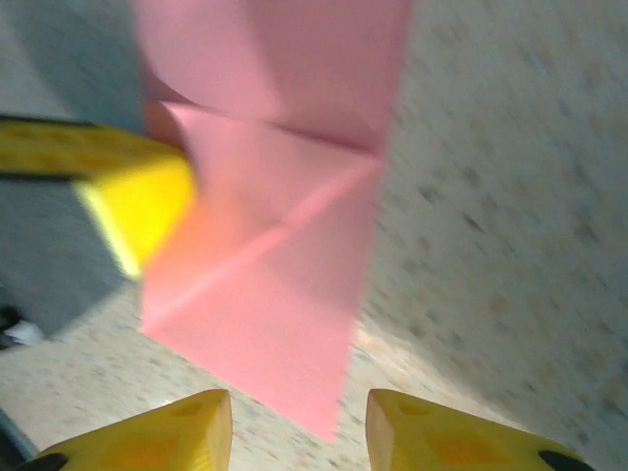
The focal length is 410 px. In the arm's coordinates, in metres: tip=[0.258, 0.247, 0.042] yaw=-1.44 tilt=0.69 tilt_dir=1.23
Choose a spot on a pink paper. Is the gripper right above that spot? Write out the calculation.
Pink paper: at (275, 92)
Spot straight below the gripper: (363, 363)
Offset right in the picture ≈ -0.027 m
Offset up in the picture ≈ 0.077 m
Picture right, in the arm's axes = (cos(yaw), sin(yaw)) = (cos(-1.44), sin(-1.44)) = (0.130, -0.991)
Picture up, in the arm's axes = (-sin(yaw), cos(yaw)) = (0.991, 0.130)
Move = offset right × picture right + offset up × picture up = -0.027 × (0.130, -0.991) + 0.077 × (0.991, 0.130) = (0.073, 0.037) m
New position = tip + move = (0.258, 0.247) + (0.073, 0.037) = (0.331, 0.284) m
Distance to move = √(0.073² + 0.037²) = 0.082 m
Lined up (within 0.02 m)? 0.082 ≥ 0.02, so no
